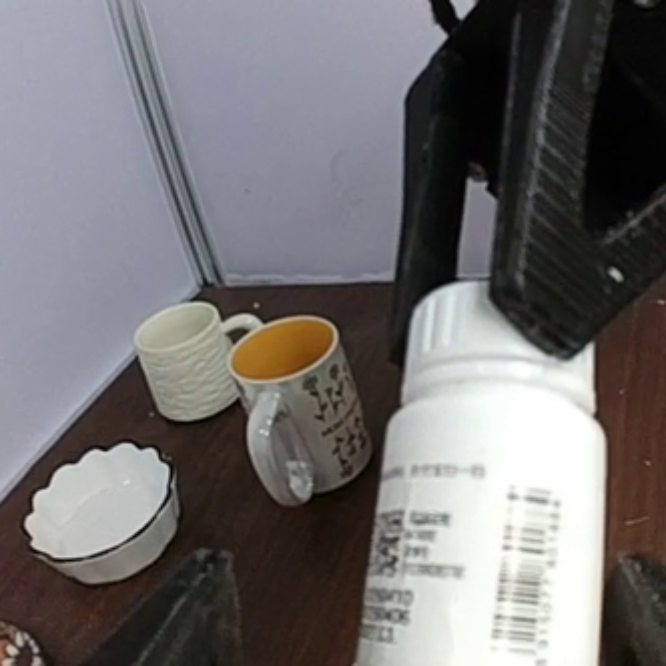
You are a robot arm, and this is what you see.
- Horizontally, relative to the cream mug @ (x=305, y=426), is the white bottle left or right in the picture?
= right
- Looking at the cream mug, would the white bottle have to come closer to the camera or go farther from it to end up there?
= farther
